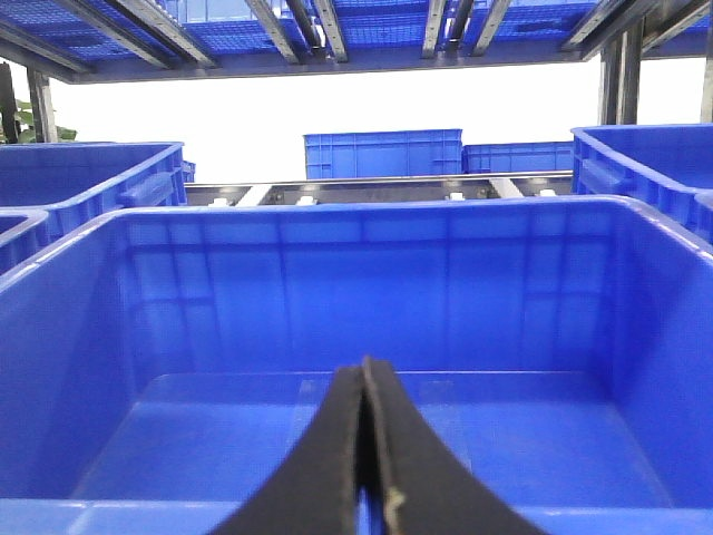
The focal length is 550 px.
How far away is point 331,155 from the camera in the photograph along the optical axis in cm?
148.8

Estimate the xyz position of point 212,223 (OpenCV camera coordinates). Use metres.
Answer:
(-0.117, -0.026, 0.455)

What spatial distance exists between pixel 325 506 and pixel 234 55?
6.994 feet

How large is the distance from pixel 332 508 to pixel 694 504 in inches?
13.99

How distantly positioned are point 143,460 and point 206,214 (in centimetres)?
19.4

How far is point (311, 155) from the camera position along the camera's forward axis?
58.66 inches

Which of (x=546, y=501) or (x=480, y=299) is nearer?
(x=546, y=501)

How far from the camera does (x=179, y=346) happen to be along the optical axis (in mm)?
500

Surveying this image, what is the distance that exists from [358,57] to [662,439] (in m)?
1.84

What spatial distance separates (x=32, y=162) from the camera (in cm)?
79.0

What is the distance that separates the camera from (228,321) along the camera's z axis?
48.8cm

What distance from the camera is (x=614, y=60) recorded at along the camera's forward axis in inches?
70.62

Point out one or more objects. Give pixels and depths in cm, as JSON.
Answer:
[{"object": "box", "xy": [357, 333], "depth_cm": 48.5}]

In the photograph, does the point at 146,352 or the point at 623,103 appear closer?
the point at 146,352

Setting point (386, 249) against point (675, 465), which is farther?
point (386, 249)

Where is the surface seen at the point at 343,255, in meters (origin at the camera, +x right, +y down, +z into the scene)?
(-0.008, 0.001, 0.457)

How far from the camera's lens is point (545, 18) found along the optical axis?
1.77 metres

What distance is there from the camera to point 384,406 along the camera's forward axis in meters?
0.09
